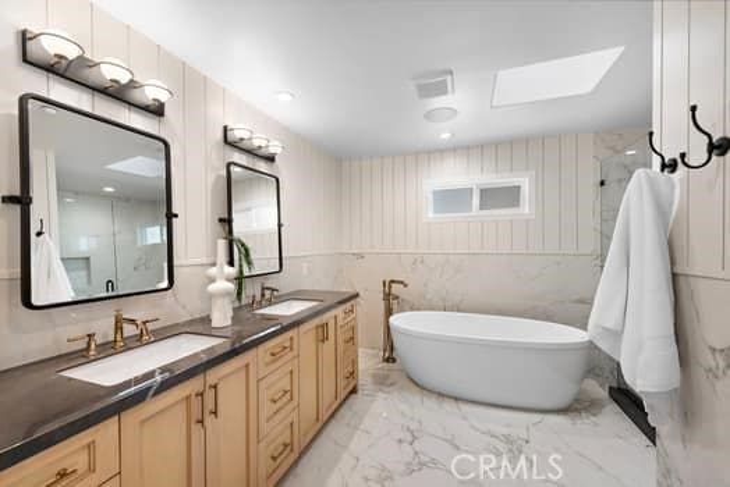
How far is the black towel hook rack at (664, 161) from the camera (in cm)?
93.1
